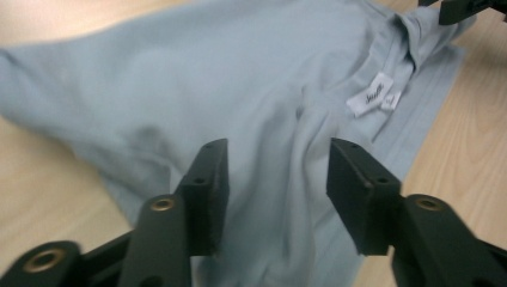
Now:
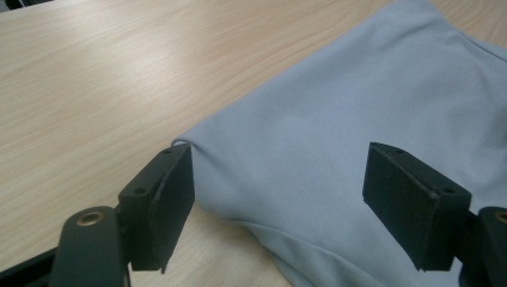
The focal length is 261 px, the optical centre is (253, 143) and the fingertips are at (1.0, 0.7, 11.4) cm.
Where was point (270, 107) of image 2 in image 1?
[135, 39]
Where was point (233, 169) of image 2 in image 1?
[63, 86]
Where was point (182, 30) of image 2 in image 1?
out of view
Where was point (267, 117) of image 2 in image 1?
[128, 48]
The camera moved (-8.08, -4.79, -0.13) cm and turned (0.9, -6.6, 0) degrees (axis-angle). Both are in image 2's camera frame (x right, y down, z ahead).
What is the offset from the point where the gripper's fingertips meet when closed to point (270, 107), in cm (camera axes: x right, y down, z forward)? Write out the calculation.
Match in image 1: (135, 39)
Lens distortion: small
Corrected for the turn = (135, 39) rotated by (-0.9, 6.6, 0) degrees = (170, 48)
Parallax in x = 170 - 270 = -100 px
Pixels from centre = 170 - 253 = -83 px
Depth = (focal length * move right - pixels from centre * move ahead) / parallax = (261 * (-8.08) - (-83) * (-0.13)) / (-100) = (-2108.88 - 10.79) / (-100) = -2119.67 / (-100) = 21.2 cm
Right of the camera = (x - centre x) * depth / focal length = (270 - 253) * 21.2 / 261 = 1.4 cm
Down from the camera = (y - centre y) * depth / focal length = (107 - 143) * 21.2 / 261 = -2.9 cm
Offset = (right, down, depth) - fingertips = (1.4, -2.9, 21.2) - (1.0, 0.7, 11.4) = (0.4, -3.6, 9.8) cm
Between the fingers? no
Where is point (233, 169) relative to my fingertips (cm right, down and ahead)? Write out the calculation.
Match in image 1: (63, 86)
Lens distortion: small
Corrected for the turn = (63, 86) rotated by (-0.9, 6.6, 0) degrees = (106, 94)
Parallax in x = 106 - 233 = -127 px
Pixels from centre = 106 - 253 = -147 px
Depth = (focal length * move right - pixels from centre * move ahead) / parallax = (261 * (-8.08) - (-147) * (-0.13)) / (-127) = (-2108.88 - 19.11) / (-127) = -2127.99 / (-127) = 16.8 cm
Right of the camera = (x - centre x) * depth / focal length = (233 - 253) * 16.8 / 261 = -1.3 cm
Down from the camera = (y - centre y) * depth / focal length = (169 - 143) * 16.8 / 261 = 1.7 cm
Offset = (right, down, depth) - fingertips = (-1.3, 1.7, 16.8) - (1.0, 0.7, 11.4) = (-2.3, 1.0, 5.4) cm
Between the fingers? no
